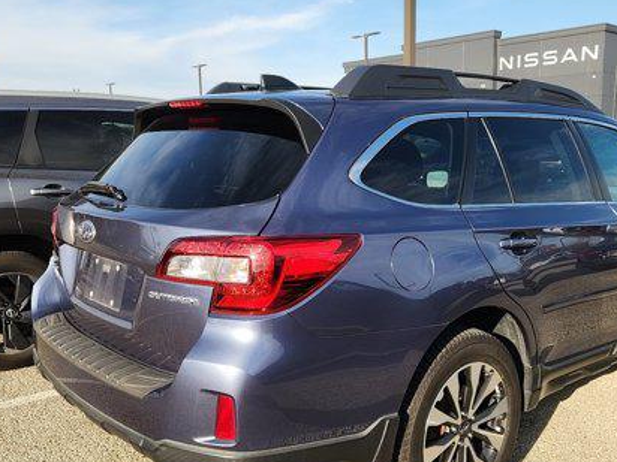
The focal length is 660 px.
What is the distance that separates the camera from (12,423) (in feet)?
11.8

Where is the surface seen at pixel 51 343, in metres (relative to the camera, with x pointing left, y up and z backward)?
(1.03, -0.45, -2.74)

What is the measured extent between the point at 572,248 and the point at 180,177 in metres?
1.76

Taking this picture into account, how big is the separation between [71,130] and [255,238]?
315 centimetres

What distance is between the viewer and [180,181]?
2.46 metres

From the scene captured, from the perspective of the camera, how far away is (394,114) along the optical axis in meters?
2.54

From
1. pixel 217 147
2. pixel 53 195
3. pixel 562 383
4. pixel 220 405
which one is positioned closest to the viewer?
pixel 220 405

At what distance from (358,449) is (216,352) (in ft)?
2.01

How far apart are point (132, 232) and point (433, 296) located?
1.09 metres

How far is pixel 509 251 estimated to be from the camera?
2.63 meters

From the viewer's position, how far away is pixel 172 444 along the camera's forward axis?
2101 millimetres

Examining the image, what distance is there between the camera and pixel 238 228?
2.09m

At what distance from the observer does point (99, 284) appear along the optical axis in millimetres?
2593

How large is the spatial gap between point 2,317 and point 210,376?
9.27 ft

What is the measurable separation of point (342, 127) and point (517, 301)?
1035 mm

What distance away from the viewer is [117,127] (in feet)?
16.2

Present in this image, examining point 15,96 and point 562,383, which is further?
point 15,96

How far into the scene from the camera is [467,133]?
2.76 meters

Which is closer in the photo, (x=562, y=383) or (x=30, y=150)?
(x=562, y=383)

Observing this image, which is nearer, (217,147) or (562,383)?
(217,147)

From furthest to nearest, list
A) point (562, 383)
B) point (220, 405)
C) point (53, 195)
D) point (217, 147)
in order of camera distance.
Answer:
point (53, 195)
point (562, 383)
point (217, 147)
point (220, 405)

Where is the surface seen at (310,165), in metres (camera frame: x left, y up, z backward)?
(-0.01, 0.22, -2.24)

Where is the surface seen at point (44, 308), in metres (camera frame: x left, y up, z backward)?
(1.15, -0.34, -2.98)
